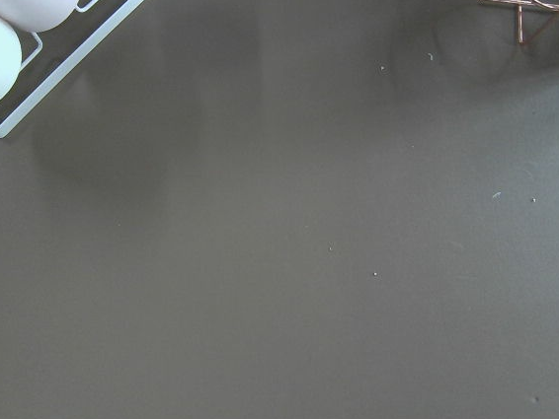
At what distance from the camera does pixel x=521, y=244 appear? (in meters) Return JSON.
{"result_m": 0.392}
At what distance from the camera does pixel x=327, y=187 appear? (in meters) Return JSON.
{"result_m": 0.393}
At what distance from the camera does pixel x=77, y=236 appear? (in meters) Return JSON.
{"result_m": 0.377}
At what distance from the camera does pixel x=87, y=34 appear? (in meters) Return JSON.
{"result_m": 0.404}
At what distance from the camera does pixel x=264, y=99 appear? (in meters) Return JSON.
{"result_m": 0.403}
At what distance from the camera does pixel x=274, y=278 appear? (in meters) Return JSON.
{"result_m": 0.378}
